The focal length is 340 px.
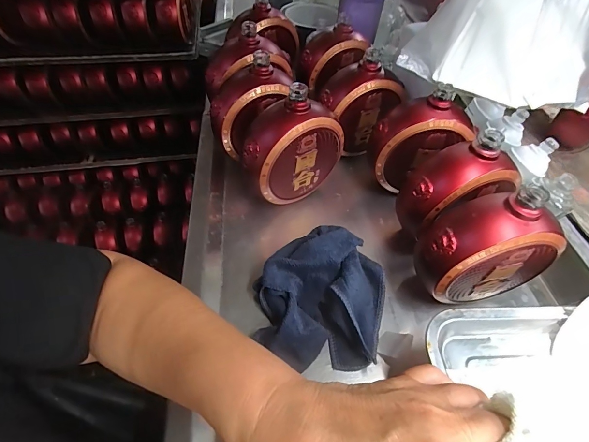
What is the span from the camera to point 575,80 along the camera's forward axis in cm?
36.7

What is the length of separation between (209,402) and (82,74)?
1040 millimetres

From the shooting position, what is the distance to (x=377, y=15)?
60.7 centimetres

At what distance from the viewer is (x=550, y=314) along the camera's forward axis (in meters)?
0.319

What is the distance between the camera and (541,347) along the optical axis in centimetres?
31.6

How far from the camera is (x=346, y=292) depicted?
34.0 cm

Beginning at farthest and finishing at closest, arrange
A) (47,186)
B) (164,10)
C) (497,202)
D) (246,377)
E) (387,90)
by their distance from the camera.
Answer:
(47,186) > (164,10) > (387,90) > (497,202) > (246,377)

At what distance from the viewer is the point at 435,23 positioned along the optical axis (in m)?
0.377

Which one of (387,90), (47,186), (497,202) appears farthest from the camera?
(47,186)

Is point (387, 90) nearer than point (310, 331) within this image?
No

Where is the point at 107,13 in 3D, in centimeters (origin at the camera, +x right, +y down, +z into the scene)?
(-45.1, -50.0, 81.2)

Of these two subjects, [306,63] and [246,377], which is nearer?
[246,377]

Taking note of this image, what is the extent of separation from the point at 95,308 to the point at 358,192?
374 mm

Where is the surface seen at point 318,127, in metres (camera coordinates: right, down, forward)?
(0.028, -0.110, 0.398)

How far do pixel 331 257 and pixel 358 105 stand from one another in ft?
0.781

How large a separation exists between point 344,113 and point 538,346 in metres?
0.353

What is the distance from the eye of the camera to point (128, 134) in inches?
43.48

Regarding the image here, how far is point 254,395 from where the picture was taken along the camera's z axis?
0.570 ft

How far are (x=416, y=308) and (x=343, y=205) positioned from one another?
0.175m

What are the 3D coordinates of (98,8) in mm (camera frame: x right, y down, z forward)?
(-467, -506, 803)

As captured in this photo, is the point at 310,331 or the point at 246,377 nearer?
the point at 246,377

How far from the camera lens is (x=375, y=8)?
1.952 ft

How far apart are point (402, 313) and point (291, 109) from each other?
264mm
